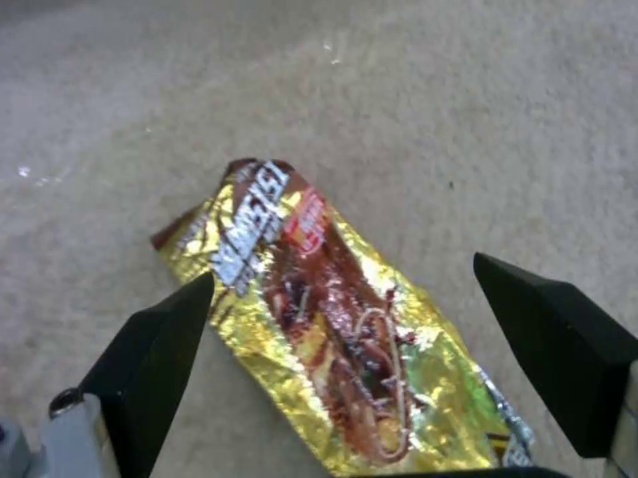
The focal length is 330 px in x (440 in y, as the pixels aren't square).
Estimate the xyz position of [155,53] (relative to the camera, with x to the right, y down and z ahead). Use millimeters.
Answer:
(-133, -112, 268)

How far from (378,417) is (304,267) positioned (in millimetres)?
63

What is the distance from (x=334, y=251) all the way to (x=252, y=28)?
0.616 ft

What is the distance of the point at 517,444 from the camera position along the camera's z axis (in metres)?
0.14

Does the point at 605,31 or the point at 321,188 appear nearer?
the point at 321,188

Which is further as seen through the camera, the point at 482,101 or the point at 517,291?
the point at 482,101

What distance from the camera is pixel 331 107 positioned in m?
0.24

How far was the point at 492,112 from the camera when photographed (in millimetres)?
232

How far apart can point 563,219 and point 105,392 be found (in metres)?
0.23

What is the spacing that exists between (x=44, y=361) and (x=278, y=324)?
0.12m

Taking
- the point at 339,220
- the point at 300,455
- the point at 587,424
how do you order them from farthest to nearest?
1. the point at 339,220
2. the point at 300,455
3. the point at 587,424

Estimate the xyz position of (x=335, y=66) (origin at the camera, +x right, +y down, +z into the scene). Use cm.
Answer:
(1.3, -9.9, 25.7)

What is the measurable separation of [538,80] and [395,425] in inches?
8.95

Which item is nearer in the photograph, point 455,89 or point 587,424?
point 587,424

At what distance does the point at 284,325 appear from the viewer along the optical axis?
15.8 cm

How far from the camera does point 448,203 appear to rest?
0.20 metres

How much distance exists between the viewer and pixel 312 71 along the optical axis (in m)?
0.26

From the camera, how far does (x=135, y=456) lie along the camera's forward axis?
0.08 metres

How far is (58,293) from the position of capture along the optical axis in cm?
17.9

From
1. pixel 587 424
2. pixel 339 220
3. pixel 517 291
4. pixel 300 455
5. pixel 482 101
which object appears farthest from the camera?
pixel 482 101

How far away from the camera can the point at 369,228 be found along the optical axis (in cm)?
19.2

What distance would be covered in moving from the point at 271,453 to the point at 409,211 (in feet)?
0.41

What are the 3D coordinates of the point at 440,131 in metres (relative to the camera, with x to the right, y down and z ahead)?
(0.084, -0.053, 0.225)
